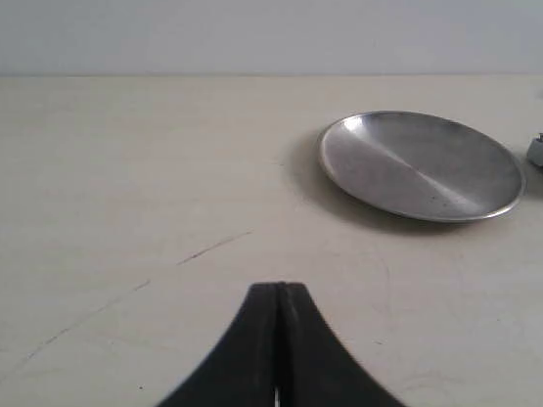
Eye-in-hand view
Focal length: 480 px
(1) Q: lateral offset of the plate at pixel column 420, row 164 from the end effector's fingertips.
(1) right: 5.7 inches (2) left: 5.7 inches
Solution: 1
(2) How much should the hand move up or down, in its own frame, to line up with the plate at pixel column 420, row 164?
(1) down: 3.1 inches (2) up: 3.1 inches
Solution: 1
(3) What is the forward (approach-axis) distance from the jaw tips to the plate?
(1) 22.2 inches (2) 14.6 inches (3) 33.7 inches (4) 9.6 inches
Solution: 2
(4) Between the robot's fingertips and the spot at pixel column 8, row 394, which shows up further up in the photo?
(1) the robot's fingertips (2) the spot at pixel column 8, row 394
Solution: 1
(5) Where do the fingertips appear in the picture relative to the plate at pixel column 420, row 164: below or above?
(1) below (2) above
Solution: 1
